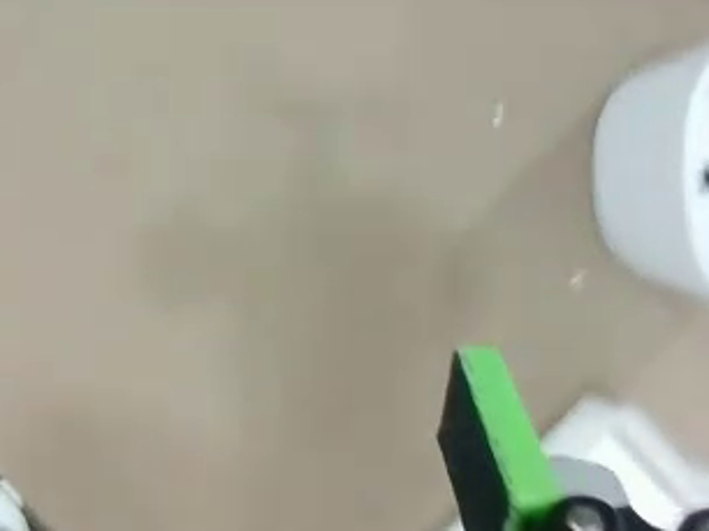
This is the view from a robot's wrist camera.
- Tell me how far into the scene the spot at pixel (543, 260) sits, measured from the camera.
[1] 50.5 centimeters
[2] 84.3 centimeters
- 1
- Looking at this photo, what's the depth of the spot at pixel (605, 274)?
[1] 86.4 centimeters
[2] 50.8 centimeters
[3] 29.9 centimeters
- 2
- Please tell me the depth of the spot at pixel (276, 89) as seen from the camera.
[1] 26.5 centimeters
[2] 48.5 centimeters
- 2
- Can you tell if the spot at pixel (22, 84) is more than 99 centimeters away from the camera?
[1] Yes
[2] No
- 2
